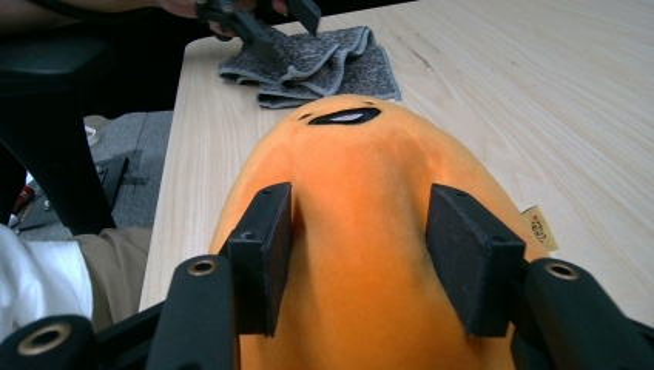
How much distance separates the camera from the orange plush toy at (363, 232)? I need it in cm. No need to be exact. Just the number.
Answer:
9
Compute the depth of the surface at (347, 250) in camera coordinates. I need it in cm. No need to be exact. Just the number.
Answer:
9
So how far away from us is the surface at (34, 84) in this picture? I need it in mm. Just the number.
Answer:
299
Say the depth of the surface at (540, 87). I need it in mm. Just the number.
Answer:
305
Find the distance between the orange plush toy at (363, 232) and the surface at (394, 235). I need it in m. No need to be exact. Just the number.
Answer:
0.01
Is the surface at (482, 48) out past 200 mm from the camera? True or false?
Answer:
True
